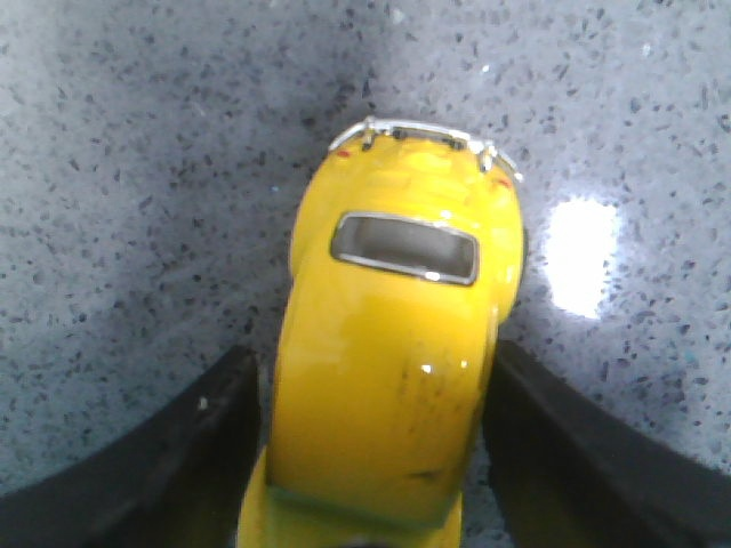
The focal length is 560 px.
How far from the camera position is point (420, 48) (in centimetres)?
12.1

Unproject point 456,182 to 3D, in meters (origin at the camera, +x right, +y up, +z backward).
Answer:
(0.017, 0.013, -0.107)

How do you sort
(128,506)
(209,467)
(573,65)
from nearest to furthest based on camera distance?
(128,506) < (209,467) < (573,65)

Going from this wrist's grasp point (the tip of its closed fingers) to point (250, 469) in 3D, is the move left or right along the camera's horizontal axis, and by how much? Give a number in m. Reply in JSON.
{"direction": "left", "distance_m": 0.021}

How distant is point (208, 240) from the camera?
132 mm

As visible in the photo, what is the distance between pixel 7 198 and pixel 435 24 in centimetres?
10.7

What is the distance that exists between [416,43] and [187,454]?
9.2 cm

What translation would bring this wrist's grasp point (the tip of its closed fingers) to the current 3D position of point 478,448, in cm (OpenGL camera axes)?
(2.6, -1.2, -1.4)

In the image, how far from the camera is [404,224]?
3.94 inches

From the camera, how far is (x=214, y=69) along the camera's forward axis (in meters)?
0.13

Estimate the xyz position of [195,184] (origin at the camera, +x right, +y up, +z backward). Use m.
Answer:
(-0.039, 0.015, -0.130)

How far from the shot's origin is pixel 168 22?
0.414 ft

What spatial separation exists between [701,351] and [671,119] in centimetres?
5.0

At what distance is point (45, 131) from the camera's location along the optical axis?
13.2cm

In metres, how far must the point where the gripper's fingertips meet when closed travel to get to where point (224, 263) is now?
0.05

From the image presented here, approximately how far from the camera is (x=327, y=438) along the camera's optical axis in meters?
0.09

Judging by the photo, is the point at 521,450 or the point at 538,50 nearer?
the point at 521,450

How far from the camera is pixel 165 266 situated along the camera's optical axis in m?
0.13

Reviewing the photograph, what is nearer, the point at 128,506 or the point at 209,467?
the point at 128,506

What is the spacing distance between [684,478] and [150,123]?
121 millimetres

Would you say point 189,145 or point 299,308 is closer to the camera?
point 299,308

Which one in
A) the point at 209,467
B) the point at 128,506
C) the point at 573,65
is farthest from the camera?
the point at 573,65

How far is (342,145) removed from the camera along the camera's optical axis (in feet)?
0.39

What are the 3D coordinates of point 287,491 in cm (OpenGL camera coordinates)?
(-1.4, -4.1, -9.7)

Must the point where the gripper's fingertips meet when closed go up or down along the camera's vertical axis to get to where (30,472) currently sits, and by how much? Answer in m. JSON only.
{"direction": "down", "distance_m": 0.023}

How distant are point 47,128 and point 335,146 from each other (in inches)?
2.69

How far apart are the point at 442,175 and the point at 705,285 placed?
64 mm
